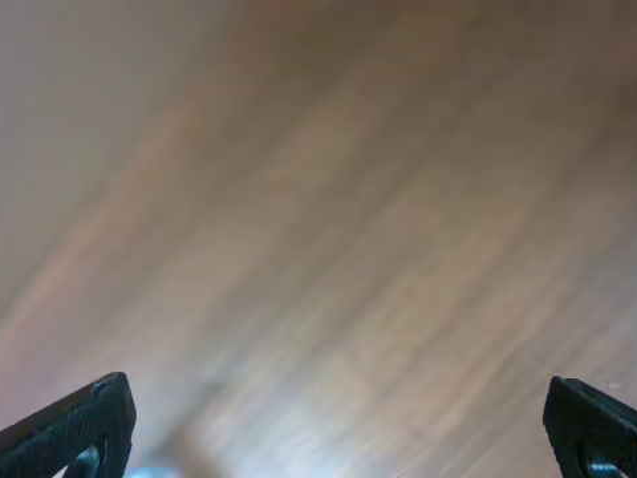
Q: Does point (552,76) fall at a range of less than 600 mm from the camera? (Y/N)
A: Y
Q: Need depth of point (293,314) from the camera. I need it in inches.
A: 14.0 in
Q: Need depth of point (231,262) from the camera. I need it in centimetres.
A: 38.4 cm
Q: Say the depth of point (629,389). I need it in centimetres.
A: 26.3 cm
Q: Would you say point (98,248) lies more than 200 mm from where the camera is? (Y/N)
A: Y
